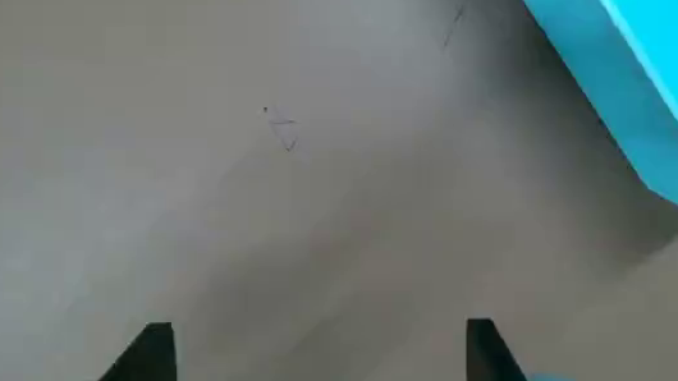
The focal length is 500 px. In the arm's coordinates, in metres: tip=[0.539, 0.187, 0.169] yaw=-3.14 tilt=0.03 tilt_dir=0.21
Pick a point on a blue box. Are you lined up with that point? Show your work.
Blue box: at (607, 35)
Going straight down, the gripper lands at: (348, 205)
Error right in the image ~ 0.119 m
Error up in the image ~ 0.096 m
Image right, in the arm's axes = (cos(yaw), sin(yaw)) = (cos(-3.14), sin(-3.14)) = (-1.000, -0.002)
Image up, in the arm's axes = (-sin(yaw), cos(yaw)) = (0.002, -1.000)
Move = error right * image right + error up * image up = 0.119 * (-1.000, -0.002) + 0.096 * (0.002, -1.000) = (-0.119, -0.096) m
Goal = tip + move = (0.539, 0.187) + (-0.119, -0.096) = (0.420, 0.091) m
Distance to move = sqrt((-0.119)**2 + (-0.096)**2) = 0.153 m
Lined up (within 0.02 m)? 0.153 >= 0.02, so no
